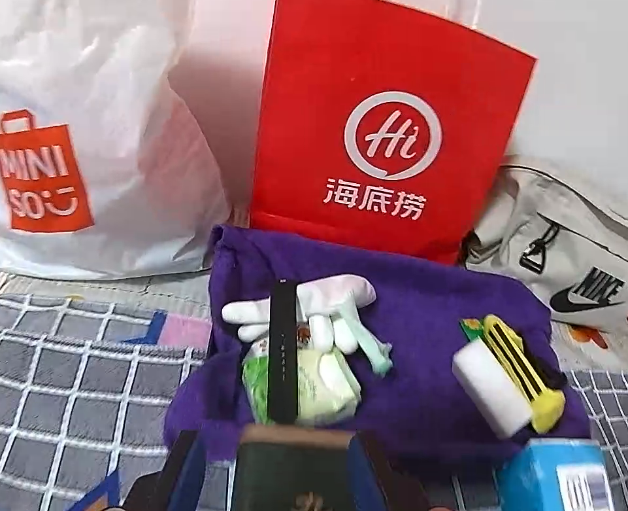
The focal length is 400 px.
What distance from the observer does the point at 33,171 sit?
0.766 feet

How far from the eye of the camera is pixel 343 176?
36.1cm

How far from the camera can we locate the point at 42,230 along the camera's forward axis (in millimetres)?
267

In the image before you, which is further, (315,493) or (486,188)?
(486,188)

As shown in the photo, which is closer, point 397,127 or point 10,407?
point 10,407

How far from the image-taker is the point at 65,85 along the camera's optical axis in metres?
0.205

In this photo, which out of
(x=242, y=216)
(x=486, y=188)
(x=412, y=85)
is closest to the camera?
(x=412, y=85)

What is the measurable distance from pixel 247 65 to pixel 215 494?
395 mm

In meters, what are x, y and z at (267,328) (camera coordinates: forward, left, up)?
(0.310, 0.036, -0.057)

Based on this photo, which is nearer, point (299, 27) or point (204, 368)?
point (204, 368)

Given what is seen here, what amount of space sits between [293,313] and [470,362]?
148 millimetres

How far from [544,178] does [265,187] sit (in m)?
0.295

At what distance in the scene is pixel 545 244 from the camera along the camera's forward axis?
409 millimetres

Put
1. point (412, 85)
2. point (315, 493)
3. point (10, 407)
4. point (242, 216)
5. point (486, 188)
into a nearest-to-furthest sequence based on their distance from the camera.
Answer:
point (315, 493) < point (10, 407) < point (412, 85) < point (486, 188) < point (242, 216)

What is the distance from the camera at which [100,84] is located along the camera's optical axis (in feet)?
0.702

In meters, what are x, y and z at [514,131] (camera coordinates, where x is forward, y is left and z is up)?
(0.460, -0.258, 0.171)

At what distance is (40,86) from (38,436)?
24.2 centimetres

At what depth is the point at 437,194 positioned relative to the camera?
373 mm

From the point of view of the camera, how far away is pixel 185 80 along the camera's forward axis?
394mm

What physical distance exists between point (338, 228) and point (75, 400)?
28.1cm

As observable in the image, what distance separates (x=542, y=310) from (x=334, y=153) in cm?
28.0

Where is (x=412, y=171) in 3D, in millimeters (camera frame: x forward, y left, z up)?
(358, -90, 80)

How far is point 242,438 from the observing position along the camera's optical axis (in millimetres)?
201
